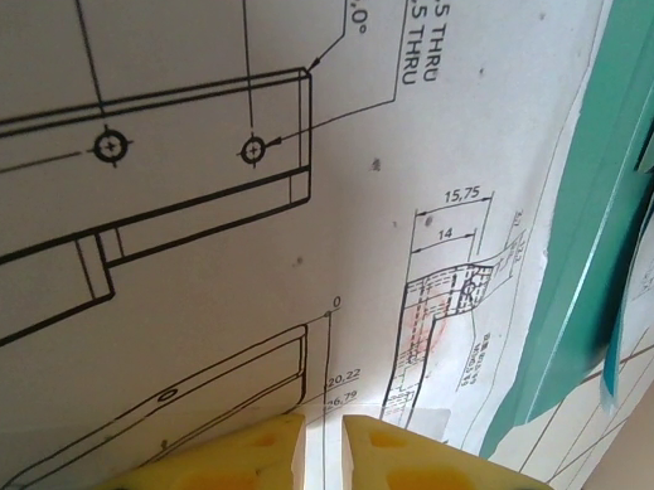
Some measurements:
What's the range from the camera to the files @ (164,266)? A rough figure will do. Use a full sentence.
The range from the camera to the files @ (164,266) is 58 millimetres.
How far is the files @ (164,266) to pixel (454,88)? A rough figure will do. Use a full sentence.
The distance from the files @ (164,266) to pixel (454,88) is 50 millimetres.
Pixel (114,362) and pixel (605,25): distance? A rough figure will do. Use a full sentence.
From pixel (114,362) to pixel (605,25) it is 100 millimetres.
